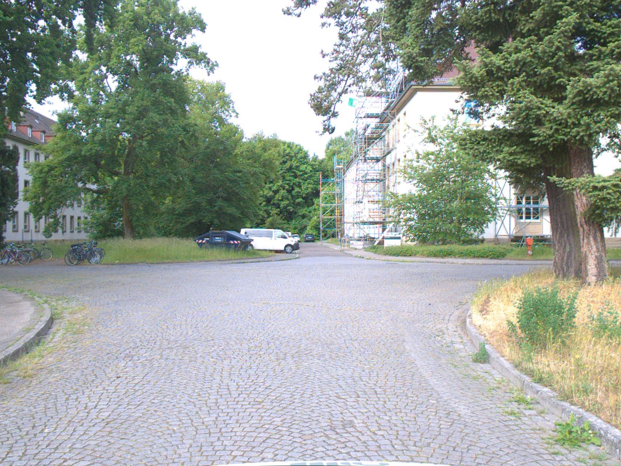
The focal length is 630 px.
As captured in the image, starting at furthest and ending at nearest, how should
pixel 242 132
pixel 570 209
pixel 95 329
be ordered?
pixel 242 132 > pixel 570 209 > pixel 95 329

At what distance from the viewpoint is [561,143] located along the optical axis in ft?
43.1

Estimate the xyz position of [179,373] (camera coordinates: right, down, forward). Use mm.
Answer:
(-1493, 1531, 7166)

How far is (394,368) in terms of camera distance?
7277mm

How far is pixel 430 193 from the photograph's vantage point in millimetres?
40277

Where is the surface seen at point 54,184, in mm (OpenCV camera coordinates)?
(-20832, -3745, 50869)

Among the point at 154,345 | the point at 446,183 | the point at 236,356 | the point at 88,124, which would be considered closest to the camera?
the point at 236,356

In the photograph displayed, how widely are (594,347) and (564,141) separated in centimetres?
777

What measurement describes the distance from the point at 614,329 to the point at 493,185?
4190 cm

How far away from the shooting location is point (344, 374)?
6.87 m

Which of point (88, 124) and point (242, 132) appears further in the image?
point (242, 132)

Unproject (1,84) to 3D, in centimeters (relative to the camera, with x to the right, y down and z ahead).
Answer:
(-1439, -659, 2903)

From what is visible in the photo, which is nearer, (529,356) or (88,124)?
(529,356)

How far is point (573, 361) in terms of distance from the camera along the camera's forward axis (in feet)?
22.1

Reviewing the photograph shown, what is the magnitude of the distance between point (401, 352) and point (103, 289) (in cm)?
1227

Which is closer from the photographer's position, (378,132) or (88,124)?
(88,124)

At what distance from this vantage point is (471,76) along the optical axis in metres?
11.9

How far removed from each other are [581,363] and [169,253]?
3129 centimetres

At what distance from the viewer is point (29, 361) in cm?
810

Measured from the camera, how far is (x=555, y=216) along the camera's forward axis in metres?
14.6

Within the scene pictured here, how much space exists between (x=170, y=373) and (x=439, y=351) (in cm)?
356

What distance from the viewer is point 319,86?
1703cm

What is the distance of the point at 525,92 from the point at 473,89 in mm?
1031
